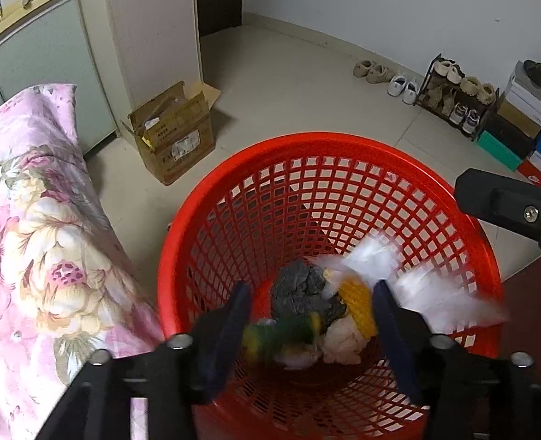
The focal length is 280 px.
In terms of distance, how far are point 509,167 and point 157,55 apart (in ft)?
5.703

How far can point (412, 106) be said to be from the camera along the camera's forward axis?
1.329 meters

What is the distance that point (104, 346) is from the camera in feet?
0.350

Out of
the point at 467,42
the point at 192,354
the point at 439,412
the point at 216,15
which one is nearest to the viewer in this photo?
the point at 439,412

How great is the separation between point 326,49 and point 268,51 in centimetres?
39.6

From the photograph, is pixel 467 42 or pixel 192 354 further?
pixel 467 42

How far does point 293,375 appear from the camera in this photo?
248mm

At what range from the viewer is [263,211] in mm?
222

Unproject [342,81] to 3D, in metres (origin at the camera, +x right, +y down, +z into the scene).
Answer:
(0.386, -0.780, 1.419)

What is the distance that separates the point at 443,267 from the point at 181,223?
0.188 metres

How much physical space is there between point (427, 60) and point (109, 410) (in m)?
1.858

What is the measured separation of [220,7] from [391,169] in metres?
2.192

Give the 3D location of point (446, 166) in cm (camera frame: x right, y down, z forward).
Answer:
(79.3, -24.4, 109.7)

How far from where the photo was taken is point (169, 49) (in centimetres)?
80.6

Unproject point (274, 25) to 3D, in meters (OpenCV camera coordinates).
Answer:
(-0.017, -1.467, 1.796)

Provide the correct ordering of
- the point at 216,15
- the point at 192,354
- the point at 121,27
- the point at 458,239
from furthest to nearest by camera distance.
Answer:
the point at 216,15 > the point at 121,27 > the point at 458,239 > the point at 192,354

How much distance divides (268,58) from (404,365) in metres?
1.788

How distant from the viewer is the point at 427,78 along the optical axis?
120.9 centimetres

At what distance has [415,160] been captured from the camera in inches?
7.28

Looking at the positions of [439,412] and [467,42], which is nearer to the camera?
[439,412]

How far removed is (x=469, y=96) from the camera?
1087mm

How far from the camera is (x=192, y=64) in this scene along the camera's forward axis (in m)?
0.933

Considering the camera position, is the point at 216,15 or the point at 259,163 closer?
the point at 259,163
